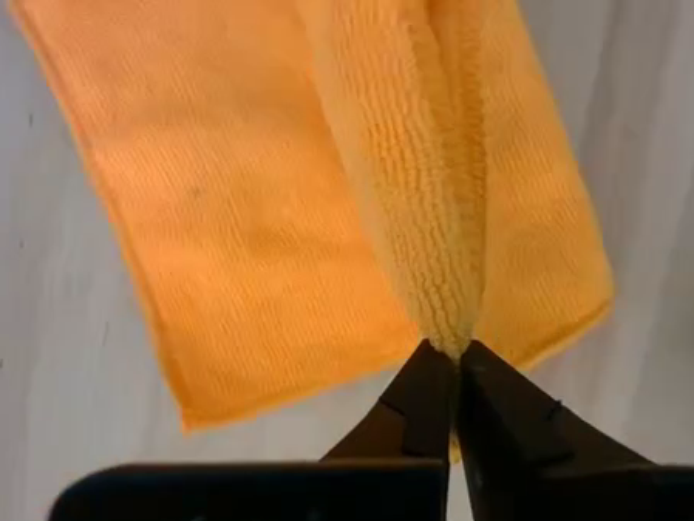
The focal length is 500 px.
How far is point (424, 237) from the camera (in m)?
0.108
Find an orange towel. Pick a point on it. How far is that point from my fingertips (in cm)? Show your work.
Where the fingertips would meet: at (455, 371), depth: about 11.0 cm
Orange towel: at (272, 190), depth: about 18.0 cm
Forward = object depth - fingertip depth = 18.0 - 11.0 = 7.0 cm
Right of the fingertips: about -5.9 cm
Down from the fingertips: about -5.2 cm
Total distance = sqrt(forward^2 + right^2 + down^2) = sqrt(7.0^2 + (-5.9)^2 + (-5.2)^2) = 10.5 cm
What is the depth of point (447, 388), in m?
0.083
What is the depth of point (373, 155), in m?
0.113
